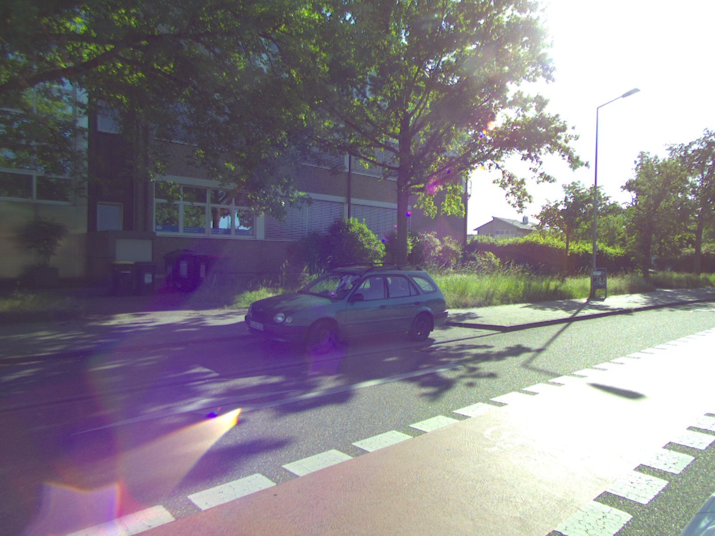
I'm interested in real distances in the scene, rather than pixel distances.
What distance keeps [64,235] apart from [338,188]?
12914 millimetres

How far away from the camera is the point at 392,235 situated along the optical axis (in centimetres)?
2254

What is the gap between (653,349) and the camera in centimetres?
853

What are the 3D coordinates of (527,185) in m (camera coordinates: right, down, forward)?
(6.92, -3.25, 18.99)

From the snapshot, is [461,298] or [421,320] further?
[461,298]

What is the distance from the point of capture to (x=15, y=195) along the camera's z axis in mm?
17066

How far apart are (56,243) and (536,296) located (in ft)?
57.5

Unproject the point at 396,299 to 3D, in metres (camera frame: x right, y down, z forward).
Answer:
(0.74, 0.57, 8.80)

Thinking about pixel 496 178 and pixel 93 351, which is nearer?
pixel 93 351

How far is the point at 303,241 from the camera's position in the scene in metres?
20.5

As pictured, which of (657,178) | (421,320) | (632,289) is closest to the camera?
(421,320)

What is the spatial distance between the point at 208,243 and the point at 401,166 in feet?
29.9

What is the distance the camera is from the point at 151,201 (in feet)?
61.0

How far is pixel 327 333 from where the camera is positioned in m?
7.82

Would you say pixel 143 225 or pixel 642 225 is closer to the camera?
pixel 143 225

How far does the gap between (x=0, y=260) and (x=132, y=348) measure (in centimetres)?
1146

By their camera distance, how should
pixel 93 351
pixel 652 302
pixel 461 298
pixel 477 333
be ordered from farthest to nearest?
pixel 652 302 > pixel 461 298 > pixel 477 333 > pixel 93 351

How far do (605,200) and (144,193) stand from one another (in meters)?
20.9

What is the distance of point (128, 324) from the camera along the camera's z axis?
914cm

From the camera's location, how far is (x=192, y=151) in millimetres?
9924

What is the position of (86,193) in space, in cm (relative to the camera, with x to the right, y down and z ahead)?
(-1019, -269, 1740)

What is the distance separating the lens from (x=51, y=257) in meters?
16.3

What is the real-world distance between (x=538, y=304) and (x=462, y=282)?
2.61 m
